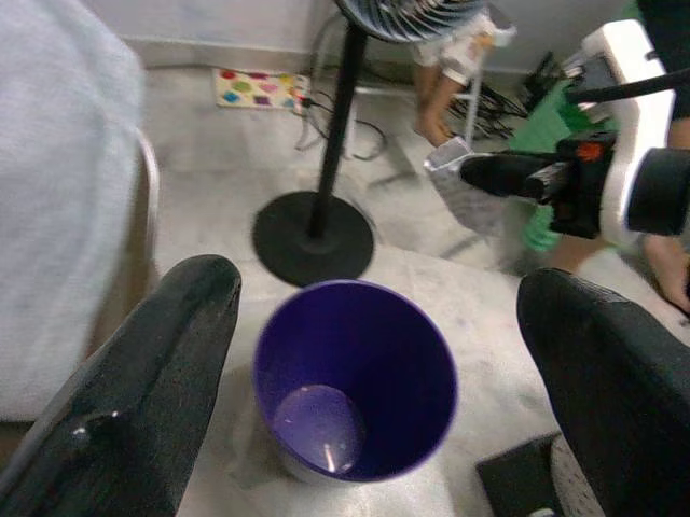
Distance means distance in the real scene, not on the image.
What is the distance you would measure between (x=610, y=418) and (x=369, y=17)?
22.22 inches

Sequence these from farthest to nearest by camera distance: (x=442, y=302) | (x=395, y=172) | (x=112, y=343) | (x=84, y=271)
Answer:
(x=395, y=172), (x=442, y=302), (x=84, y=271), (x=112, y=343)

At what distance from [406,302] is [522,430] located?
1.564 ft

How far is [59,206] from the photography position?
15.5 cm

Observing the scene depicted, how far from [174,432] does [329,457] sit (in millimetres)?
778

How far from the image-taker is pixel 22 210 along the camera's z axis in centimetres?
14.1

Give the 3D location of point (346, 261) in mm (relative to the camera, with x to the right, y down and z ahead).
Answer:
(-4, 7, 1003)

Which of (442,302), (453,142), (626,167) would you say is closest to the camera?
(626,167)

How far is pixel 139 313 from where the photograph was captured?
71mm

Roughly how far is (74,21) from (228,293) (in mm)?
169

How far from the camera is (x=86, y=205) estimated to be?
0.554 ft

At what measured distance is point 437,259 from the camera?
1.101 metres

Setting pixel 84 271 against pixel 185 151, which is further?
pixel 185 151

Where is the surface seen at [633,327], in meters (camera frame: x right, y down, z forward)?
(0.047, 0.011, 0.071)

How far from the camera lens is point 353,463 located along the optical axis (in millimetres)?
773

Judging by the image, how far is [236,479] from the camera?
2.403ft

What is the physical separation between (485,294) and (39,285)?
1.028 meters

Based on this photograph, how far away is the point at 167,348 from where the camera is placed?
65 millimetres

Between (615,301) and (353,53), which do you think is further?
(353,53)

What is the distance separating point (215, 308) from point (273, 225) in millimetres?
945

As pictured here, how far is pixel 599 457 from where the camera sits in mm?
72

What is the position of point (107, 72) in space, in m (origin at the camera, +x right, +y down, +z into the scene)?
(-0.109, -0.084, 0.196)

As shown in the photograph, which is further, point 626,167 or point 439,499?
point 439,499
